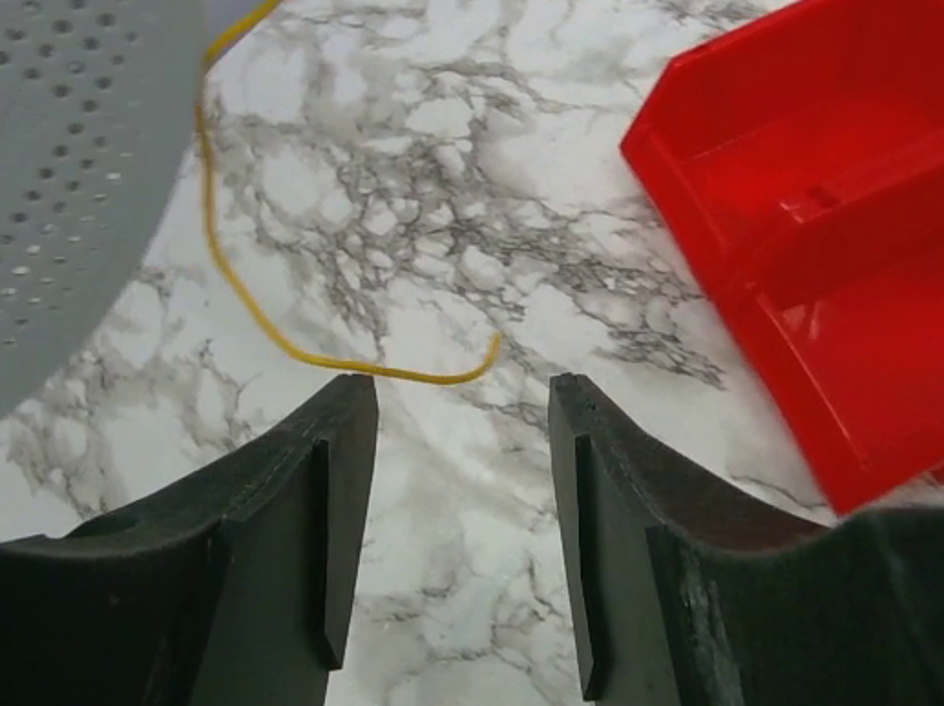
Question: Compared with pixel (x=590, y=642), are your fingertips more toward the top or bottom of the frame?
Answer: Top.

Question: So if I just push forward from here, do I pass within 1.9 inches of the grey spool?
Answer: Nope.

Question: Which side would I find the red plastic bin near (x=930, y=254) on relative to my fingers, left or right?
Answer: Right.

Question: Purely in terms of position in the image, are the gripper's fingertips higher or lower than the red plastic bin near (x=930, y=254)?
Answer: Lower.

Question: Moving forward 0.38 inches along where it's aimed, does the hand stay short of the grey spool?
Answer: Yep.

